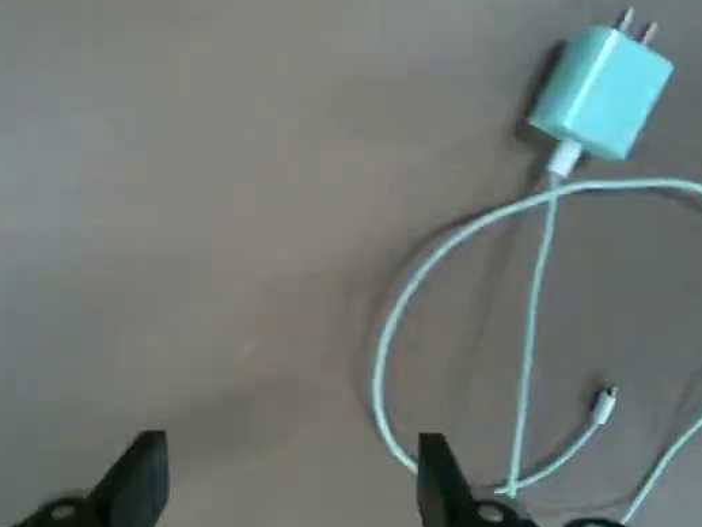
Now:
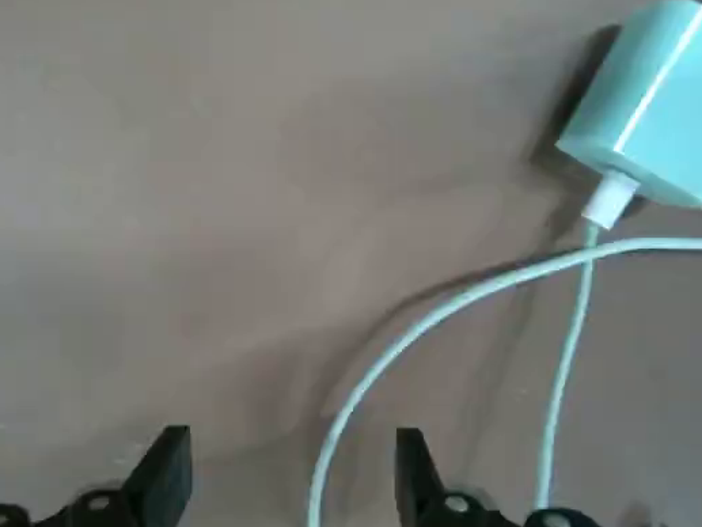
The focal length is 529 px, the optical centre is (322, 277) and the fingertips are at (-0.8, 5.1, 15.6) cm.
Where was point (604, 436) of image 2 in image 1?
[569, 323]
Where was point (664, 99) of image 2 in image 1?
[596, 92]
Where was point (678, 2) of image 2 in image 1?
[600, 27]
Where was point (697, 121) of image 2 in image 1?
[613, 103]
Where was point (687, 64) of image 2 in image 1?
[608, 69]
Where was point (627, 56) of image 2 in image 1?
[570, 63]
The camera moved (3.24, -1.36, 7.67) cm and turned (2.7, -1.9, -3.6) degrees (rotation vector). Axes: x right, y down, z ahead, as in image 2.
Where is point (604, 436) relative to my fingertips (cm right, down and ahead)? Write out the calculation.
Match in image 1: (569, 323)
Lens distortion: small
With the camera's turn undone = (569, 323) rotated by (-2.7, 1.9, 3.6) degrees = (588, 366)
Shift in y = 366 − 436 = -70 px
Pixels from centre = 366 − 277 = 89 px
Depth = (focal length × move down − pixels from centre × move ahead) ÷ shift = (529 × (-1.36) − 89 × 7.67) ÷ (-70) = (-719.44 − 682.63) ÷ (-70) = -1402.07 ÷ (-70) = 20.0 cm
Right of the camera ≈ 10.8 cm
Down from the camera ≈ 6.1 cm
From the fingertips = (right, down, depth) − fingertips = (10.8, 6.1, 20.0) − (-0.8, 5.1, 15.6) = (11.6, 1.0, 4.4) cm
Would closing now pinch that exact spot? no
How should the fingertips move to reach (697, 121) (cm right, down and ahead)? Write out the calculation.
Match in image 1: (613, 103)
Lens distortion: small
With the camera's turn undone = (613, 103) rotated by (-2.7, 1.9, 3.6) degrees = (642, 146)
Shift in x = 642 − 697 = -55 px
Pixels from centre = 642 − 322 = 320 px
Depth = (focal length × move right − pixels from centre × move ahead) ÷ shift = (529 × 3.24 − 320 × 7.67) ÷ (-55) = (1713.96 − 2454.4) ÷ (-55) = -740.44 ÷ (-55) = 13.5 cm
Right of the camera = (x − centre x) × depth ÷ focal length = (697 − 322) × 13.5 ÷ 529 = 9.6 cm
Down from the camera = (y − centre y) × depth ÷ focal length = (121 − 277) × 13.5 ÷ 529 = -4.0 cm
From the fingertips = (right, down, depth) − fingertips = (9.6, -4.0, 13.5) − (-0.8, 5.1, 15.6) = (10.4, -9.1, -2.1) cm
Would closing now pinch that exact spot? no
